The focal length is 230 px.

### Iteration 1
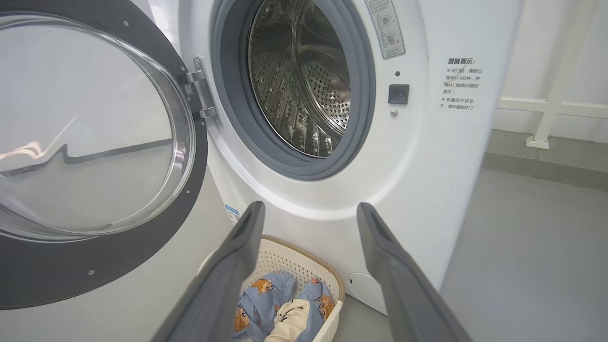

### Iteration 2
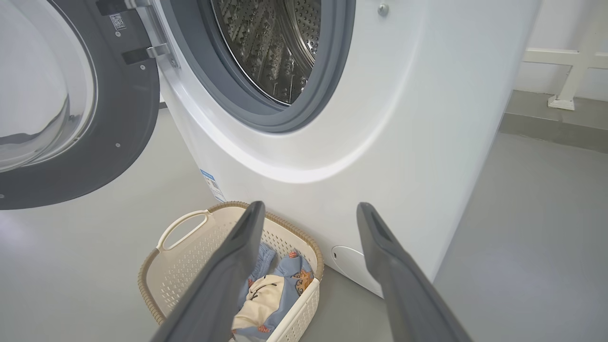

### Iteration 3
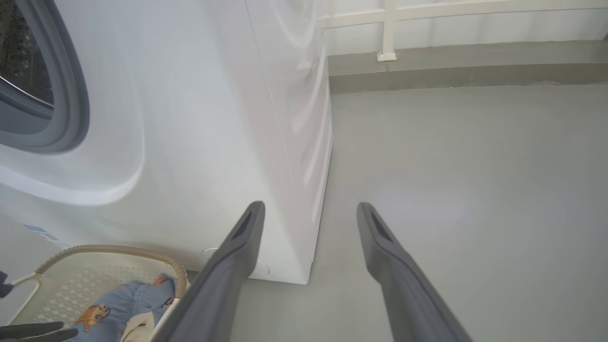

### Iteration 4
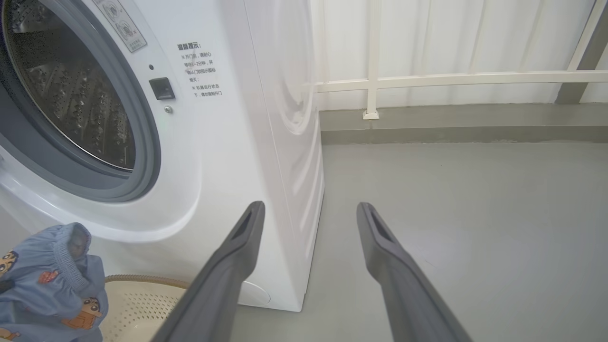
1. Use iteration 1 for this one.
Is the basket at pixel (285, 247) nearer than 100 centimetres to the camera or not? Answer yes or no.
yes
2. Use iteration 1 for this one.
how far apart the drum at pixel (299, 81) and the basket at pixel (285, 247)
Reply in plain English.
I get 52.0 centimetres.
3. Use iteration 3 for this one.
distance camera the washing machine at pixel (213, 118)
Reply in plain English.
I'd estimate 17.7 centimetres.
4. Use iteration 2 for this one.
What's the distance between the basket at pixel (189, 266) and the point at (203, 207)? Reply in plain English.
approx 27.1 centimetres
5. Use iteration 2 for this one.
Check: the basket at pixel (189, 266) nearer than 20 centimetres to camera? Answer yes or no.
no
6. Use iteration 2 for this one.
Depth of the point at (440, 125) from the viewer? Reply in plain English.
Around 18.8 centimetres.
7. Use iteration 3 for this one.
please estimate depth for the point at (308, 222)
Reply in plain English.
Close to 38.4 centimetres.
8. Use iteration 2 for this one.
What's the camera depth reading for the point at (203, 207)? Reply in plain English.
Depth: 72.4 centimetres.
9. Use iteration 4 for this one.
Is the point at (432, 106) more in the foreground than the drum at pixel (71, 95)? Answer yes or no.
no
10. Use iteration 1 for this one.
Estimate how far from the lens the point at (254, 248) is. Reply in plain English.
Roughly 9.0 centimetres from the viewpoint.
